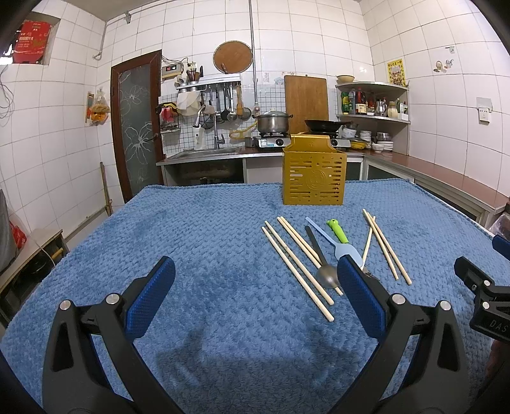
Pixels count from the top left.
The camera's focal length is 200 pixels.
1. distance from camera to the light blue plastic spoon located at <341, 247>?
About 281 millimeters.
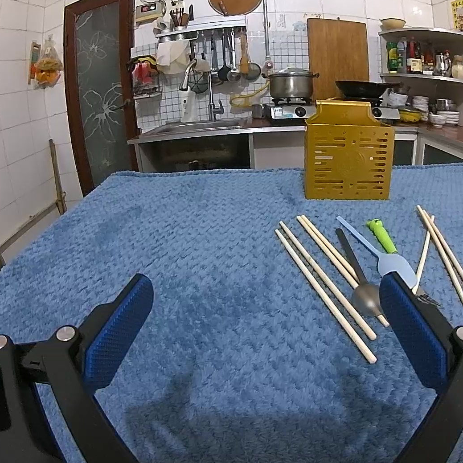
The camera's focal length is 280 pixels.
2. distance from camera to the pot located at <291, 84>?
About 1374 millimeters.
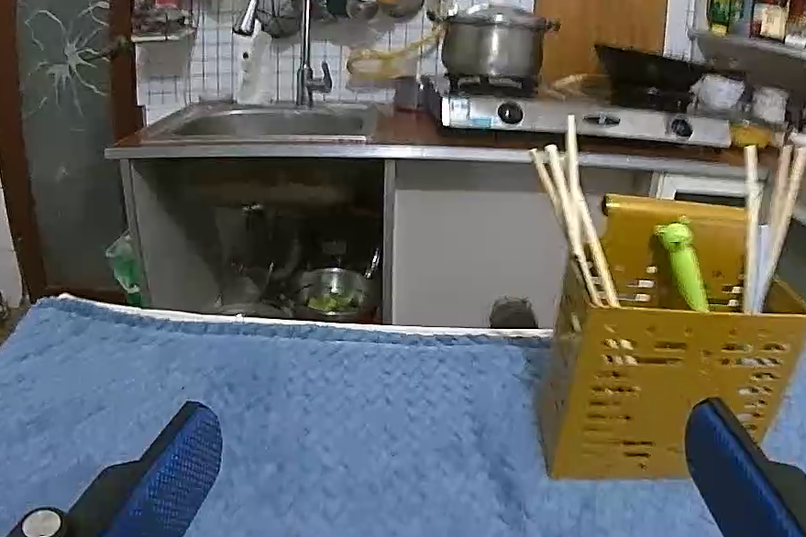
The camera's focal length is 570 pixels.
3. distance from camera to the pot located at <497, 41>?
About 1234 millimeters.
